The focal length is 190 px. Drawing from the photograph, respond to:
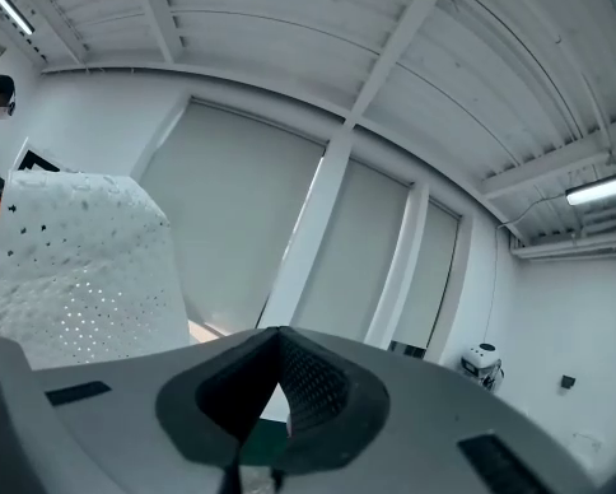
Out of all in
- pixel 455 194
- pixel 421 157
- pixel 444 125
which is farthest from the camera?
pixel 455 194

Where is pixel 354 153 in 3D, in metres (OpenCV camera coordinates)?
(0.467, -0.897, 1.734)

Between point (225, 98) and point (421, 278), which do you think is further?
point (421, 278)

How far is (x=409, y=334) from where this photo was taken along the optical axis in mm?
1845

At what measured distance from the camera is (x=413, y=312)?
1855 millimetres

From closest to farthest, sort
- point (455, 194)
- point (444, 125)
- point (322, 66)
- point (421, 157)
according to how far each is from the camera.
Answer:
1. point (322, 66)
2. point (444, 125)
3. point (421, 157)
4. point (455, 194)

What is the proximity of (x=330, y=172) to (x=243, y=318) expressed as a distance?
4.663ft

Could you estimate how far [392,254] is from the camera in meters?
1.803

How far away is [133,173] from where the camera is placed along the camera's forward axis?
1.183m

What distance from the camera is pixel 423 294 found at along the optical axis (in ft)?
6.197

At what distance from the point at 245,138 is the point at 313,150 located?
0.656 metres

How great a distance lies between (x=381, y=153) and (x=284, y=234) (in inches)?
46.68

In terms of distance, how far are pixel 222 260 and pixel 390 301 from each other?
1.477m

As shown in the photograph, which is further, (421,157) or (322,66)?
(421,157)

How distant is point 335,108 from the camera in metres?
1.419

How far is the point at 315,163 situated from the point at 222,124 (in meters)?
0.978

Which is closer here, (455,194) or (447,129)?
(447,129)

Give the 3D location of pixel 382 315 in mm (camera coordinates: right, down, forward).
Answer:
(669, 608, 1656)

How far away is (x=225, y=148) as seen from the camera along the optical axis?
150.1 cm

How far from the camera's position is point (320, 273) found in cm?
162.6

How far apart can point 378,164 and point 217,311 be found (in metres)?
2.012

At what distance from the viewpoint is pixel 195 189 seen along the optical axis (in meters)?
1.425

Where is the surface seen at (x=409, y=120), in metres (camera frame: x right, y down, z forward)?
(0.950, -1.120, 1.462)
